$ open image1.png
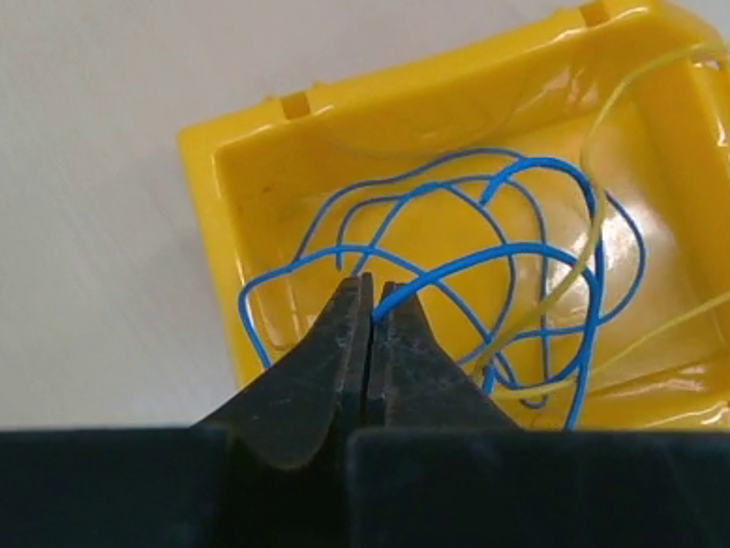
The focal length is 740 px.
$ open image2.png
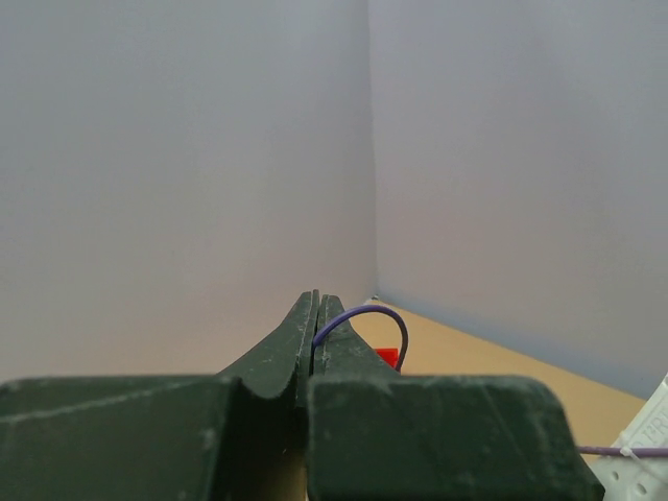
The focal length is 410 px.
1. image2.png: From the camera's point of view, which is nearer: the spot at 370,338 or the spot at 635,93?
It looks like the spot at 635,93 is nearer.
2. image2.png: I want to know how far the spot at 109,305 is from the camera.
24 in from the camera.
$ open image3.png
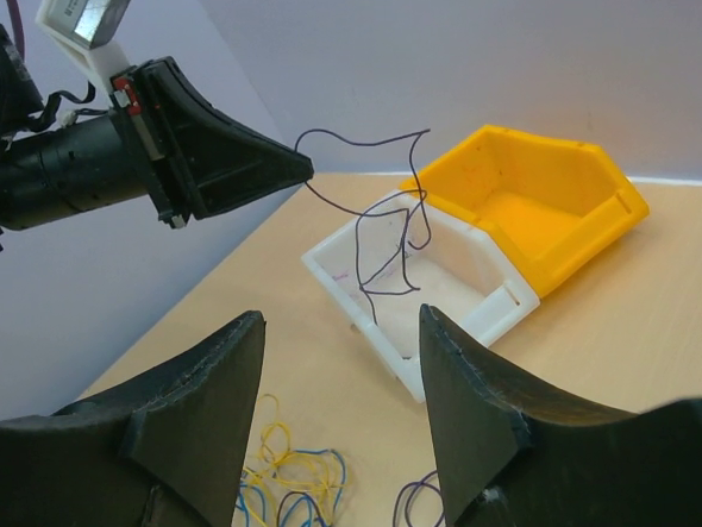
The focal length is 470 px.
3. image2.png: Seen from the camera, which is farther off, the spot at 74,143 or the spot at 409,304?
The spot at 409,304 is farther.
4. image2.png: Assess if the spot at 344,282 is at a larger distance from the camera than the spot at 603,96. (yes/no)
yes
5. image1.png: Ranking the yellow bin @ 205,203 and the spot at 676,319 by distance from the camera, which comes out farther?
The farther one is the spot at 676,319.
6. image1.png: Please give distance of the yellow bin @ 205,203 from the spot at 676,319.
Close to 7 in.
